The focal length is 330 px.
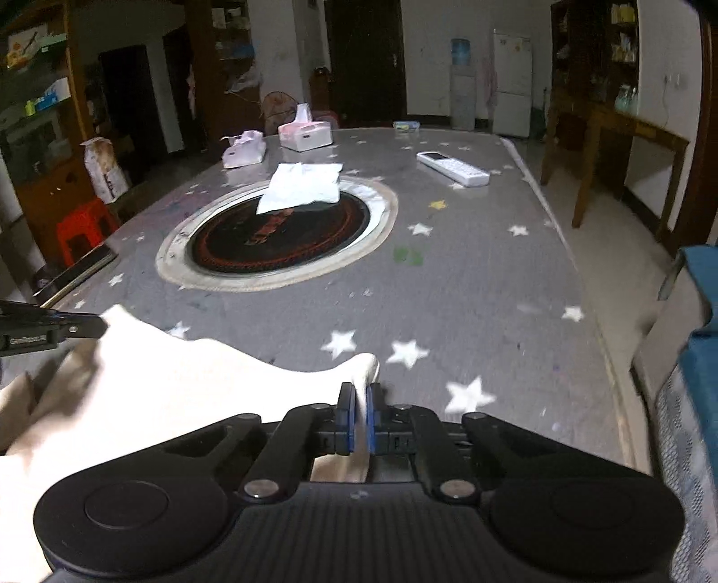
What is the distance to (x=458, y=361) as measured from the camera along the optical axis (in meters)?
0.211

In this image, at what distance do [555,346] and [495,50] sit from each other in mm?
4360

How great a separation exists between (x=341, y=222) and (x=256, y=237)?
103mm

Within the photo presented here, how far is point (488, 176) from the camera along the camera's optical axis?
0.441 metres

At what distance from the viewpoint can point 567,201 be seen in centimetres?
200.4

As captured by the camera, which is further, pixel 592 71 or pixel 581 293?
pixel 592 71

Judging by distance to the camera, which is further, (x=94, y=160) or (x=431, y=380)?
(x=94, y=160)

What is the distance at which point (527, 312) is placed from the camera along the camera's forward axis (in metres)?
0.240

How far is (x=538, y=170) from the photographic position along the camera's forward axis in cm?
250.0

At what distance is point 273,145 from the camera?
760mm

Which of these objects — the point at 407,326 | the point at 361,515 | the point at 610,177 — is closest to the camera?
the point at 361,515

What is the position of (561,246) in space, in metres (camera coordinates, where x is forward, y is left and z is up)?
(0.311, -0.221, 0.070)

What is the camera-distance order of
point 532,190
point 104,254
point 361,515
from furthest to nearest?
point 532,190, point 104,254, point 361,515

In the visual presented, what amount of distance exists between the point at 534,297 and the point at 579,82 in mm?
4249

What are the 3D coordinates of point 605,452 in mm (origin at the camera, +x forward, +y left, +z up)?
(144, -146, -85)

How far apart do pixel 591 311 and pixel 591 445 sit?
13.0 cm

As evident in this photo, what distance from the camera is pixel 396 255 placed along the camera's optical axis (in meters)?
0.314

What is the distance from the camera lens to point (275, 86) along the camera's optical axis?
10.925 feet

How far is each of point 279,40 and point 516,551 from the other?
448.1 centimetres

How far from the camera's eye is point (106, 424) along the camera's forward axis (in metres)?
0.175

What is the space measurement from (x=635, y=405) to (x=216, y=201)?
1306 millimetres

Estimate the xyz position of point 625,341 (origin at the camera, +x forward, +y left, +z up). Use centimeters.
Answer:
(101.6, -106.6, -12.7)

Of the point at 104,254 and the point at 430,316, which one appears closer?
the point at 430,316
